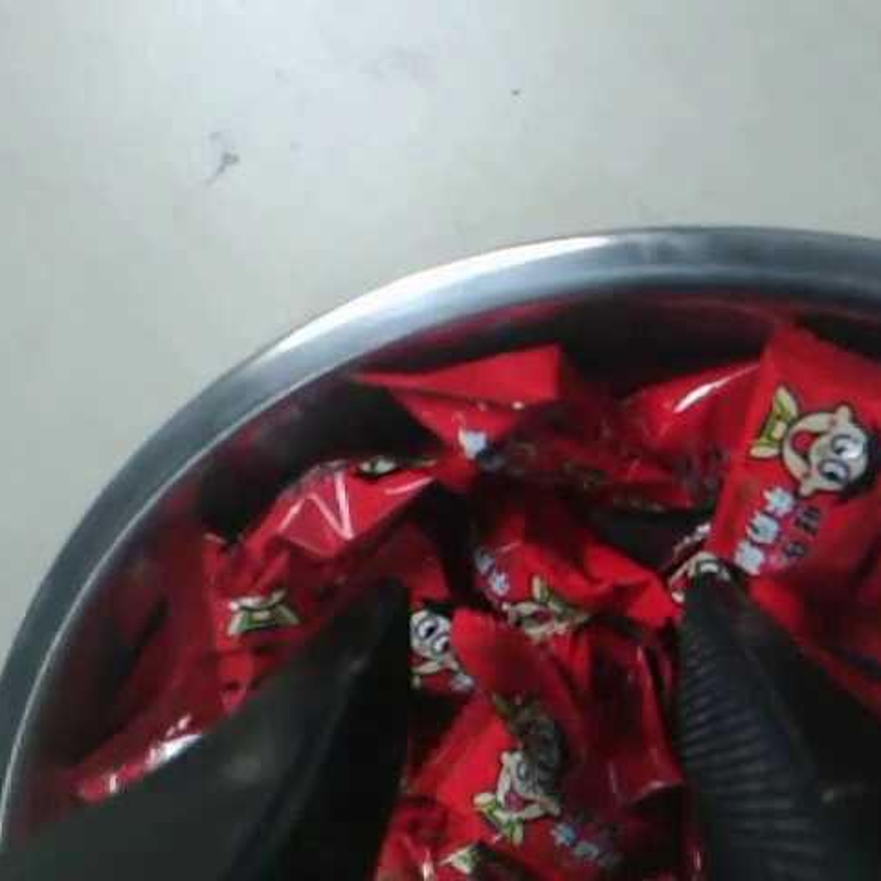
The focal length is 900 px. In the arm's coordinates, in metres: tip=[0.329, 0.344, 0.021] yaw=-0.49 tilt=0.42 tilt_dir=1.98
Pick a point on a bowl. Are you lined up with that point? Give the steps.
Bowl: pixel (654, 298)
Spot straight below the gripper: (573, 612)
Gap right in the picture: about 0.012 m
Gap up in the picture: about 0.045 m
Picture right, in the arm's axes = (cos(yaw), sin(yaw)) = (cos(-0.49), sin(-0.49)) = (0.882, -0.471)
Picture up, in the arm's axes = (-sin(yaw), cos(yaw)) = (0.471, 0.882)
Move = gap right * picture right + gap up * picture up = 0.012 * (0.882, -0.471) + 0.045 * (0.471, 0.882) = (0.032, 0.034) m
Goal = tip + move = (0.329, 0.344) + (0.032, 0.034) = (0.361, 0.378) m
Length of the move = sqrt(0.032^2 + 0.034^2) = 0.047 m
Lined up (within 0.02 m)? 0.047 >= 0.02, so no
